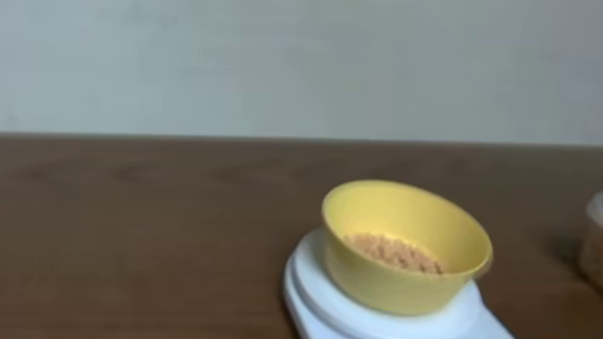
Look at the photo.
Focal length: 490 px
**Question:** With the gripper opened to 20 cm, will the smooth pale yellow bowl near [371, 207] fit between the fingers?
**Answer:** Yes.

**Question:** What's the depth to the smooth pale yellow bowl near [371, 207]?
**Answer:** Looks like 39.1 cm.

